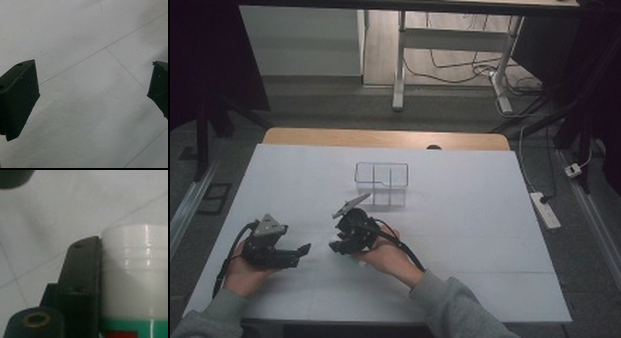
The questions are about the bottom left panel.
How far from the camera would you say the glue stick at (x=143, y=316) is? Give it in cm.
around 7.1 cm
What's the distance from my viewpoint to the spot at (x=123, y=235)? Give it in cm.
around 7.8 cm
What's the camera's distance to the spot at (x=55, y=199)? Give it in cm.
around 17.1 cm
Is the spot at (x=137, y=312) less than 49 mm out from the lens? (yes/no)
no
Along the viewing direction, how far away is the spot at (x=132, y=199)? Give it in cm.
around 16.0 cm
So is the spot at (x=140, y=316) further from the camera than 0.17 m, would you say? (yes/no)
no
